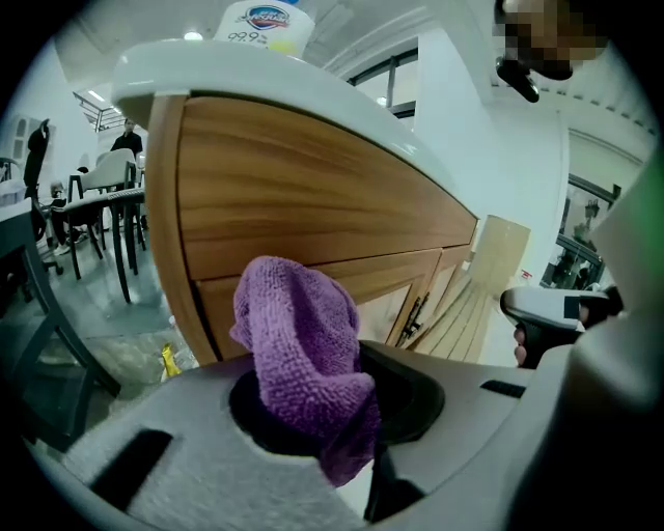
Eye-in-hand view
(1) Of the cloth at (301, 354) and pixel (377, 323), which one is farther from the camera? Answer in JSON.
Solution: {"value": "pixel (377, 323)"}
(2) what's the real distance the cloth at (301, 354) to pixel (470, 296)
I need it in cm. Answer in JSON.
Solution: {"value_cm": 181.7}
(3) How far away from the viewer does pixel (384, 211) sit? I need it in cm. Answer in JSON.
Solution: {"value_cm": 10.0}
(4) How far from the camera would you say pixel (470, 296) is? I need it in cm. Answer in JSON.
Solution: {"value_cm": 121.2}
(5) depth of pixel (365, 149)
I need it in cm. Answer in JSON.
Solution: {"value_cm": 7.2}
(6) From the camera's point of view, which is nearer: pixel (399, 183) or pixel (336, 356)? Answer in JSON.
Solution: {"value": "pixel (336, 356)"}
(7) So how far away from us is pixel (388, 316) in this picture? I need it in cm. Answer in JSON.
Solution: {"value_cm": 20.3}
